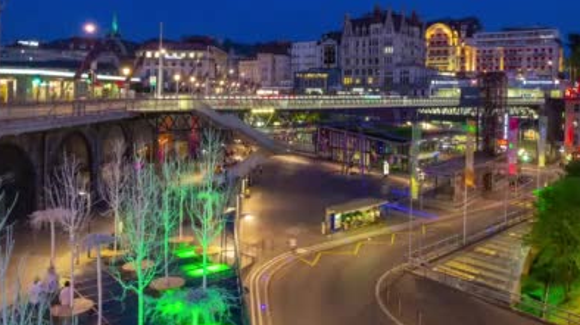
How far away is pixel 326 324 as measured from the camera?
25.9 meters

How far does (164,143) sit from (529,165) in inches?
2008

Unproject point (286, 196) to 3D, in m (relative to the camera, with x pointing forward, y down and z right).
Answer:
(54.69, 3.36, -0.36)

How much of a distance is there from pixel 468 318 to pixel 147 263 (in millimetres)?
16250

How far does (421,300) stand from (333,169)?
4266cm

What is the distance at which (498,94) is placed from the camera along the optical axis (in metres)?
76.9

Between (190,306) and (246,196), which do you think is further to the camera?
(246,196)

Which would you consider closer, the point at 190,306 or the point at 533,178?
the point at 190,306

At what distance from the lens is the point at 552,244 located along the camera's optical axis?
34.7 meters

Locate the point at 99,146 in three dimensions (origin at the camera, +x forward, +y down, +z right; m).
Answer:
(47.66, -1.44, -16.63)

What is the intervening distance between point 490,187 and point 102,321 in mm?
45947

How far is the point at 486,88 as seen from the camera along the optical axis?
77460 mm

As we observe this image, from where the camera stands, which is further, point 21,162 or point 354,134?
point 354,134

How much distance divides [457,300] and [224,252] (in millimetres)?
13517

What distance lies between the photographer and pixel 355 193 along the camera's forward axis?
186 ft

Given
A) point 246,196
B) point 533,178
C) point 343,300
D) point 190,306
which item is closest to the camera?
point 190,306

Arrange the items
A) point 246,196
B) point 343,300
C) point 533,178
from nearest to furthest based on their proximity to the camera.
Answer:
point 343,300 < point 246,196 < point 533,178

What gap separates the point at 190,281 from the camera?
28475 millimetres

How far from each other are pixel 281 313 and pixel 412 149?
22.2 metres

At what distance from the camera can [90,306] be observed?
23.4 metres

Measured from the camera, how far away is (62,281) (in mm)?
27817

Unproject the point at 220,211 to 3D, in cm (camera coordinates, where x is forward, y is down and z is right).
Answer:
(3677, 323, -468)

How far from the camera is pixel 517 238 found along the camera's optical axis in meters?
41.3
